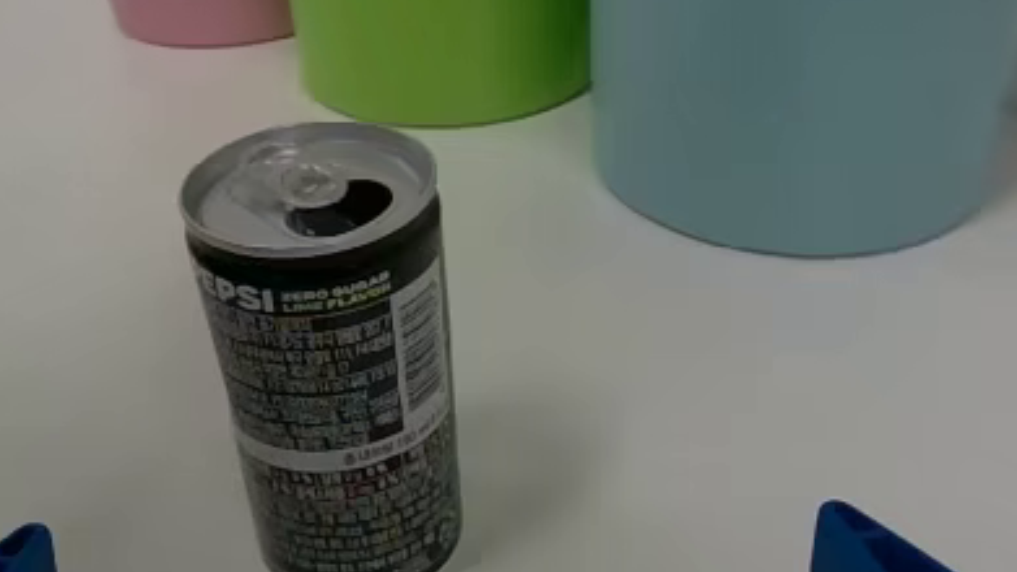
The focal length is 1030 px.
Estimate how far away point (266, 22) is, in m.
0.548
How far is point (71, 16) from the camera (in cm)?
61.4
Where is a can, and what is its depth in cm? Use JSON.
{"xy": [323, 302], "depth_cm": 19.5}
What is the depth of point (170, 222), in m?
0.403
